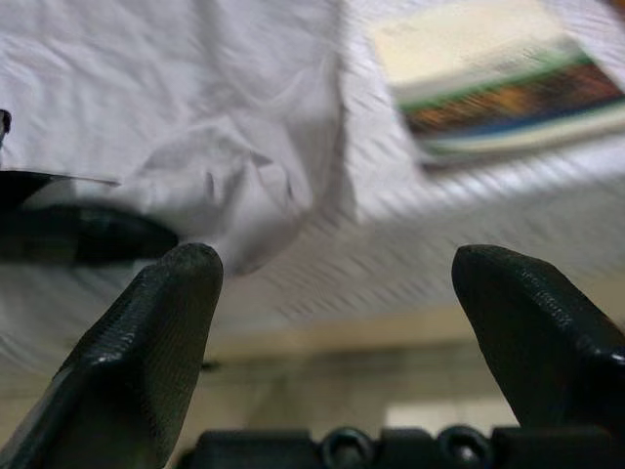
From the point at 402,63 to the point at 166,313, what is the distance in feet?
1.530

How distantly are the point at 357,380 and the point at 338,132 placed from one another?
1.778 feet

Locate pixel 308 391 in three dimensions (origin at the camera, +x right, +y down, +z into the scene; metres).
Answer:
(-0.011, 0.322, 0.794)

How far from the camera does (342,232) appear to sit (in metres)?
0.390

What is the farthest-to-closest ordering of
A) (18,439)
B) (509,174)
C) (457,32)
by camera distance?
(457,32), (509,174), (18,439)

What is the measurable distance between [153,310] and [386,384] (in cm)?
76.6

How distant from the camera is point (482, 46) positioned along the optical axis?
17.53 inches

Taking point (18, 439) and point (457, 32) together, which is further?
point (457, 32)

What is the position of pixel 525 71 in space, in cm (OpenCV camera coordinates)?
(22.0, -16.5, 40.7)

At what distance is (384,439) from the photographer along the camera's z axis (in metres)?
0.054

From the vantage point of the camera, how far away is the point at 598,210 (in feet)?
1.219

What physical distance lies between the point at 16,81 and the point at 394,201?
660 mm

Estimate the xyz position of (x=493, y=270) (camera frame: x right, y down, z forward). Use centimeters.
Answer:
(3.8, 0.8, 8.4)

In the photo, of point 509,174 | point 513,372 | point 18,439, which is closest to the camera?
point 18,439

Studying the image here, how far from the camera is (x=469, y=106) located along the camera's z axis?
40.0cm

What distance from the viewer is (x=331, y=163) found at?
1.327 ft

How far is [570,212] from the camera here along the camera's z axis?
14.69 inches

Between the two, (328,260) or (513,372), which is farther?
(328,260)

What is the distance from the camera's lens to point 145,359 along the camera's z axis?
61 mm

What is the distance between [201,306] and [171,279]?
1.4cm

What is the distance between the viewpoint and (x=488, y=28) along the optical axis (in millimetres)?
461

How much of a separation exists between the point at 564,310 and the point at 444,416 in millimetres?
709
